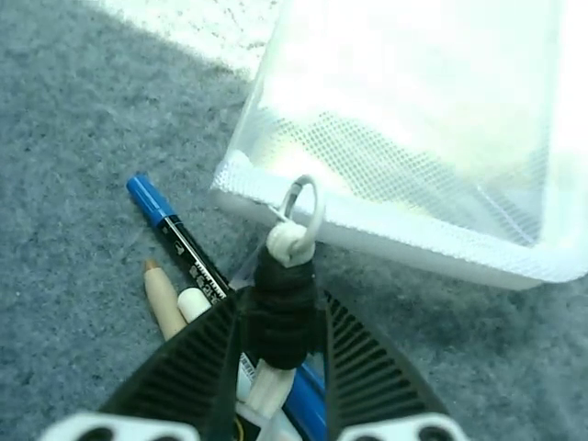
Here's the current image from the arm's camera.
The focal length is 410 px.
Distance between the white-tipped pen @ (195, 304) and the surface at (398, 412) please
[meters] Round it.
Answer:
0.10
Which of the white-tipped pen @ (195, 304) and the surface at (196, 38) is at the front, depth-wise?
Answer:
white-tipped pen @ (195, 304)
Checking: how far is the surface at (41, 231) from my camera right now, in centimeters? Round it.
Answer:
18
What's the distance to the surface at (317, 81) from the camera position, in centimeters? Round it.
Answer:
19
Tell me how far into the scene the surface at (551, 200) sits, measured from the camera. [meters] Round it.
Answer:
0.17
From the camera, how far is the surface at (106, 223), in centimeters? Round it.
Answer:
18
